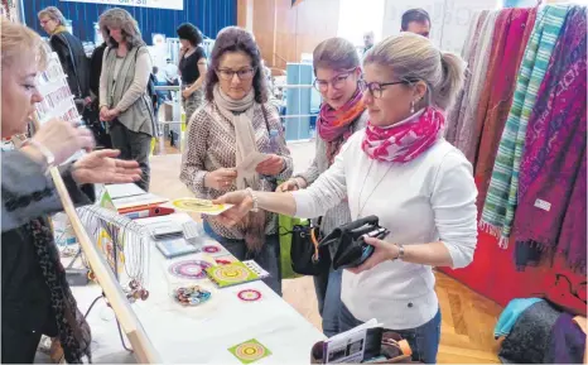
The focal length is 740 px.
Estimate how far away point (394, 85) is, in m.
1.863
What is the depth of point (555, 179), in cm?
291.3
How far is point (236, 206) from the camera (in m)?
2.185
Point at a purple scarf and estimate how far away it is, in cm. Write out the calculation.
Pixel: (338, 123)
Edge pixels: (327, 155), (360, 89)
Span in pixels = √((360 − 327)² + (155 − 89)²) = 74 px
Physical span ≈ 24.0 cm
Distance from the camera = focal length × physical span ÷ span in pixels = 740 × 24.0 ÷ 74 = 240.0 cm
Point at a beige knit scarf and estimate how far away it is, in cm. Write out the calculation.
Pixel: (242, 150)
Edge pixels: (217, 85), (259, 250)
Span in pixels = √((259 − 217)² + (250 − 85)²) = 170 px
Physical span ≈ 57.4 cm
Distance from the camera = focal length × physical span ÷ span in pixels = 740 × 57.4 ÷ 170 = 249.9 cm
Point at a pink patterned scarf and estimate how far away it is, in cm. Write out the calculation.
Pixel: (404, 137)
Edge pixels: (365, 152), (444, 121)
Span in pixels = √((444 − 365)² + (152 − 121)²) = 85 px
Physical span ≈ 21.6 cm
Distance from the camera = focal length × physical span ÷ span in pixels = 740 × 21.6 ÷ 85 = 188.0 cm
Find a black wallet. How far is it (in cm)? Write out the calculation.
Pixel: (353, 241)
Edge pixels: (333, 258), (377, 224)
Span in pixels = √((377 − 333)² + (258 − 224)²) = 56 px
Physical span ≈ 13.2 cm
Distance from the camera = focal length × physical span ÷ span in pixels = 740 × 13.2 ÷ 56 = 174.4 cm
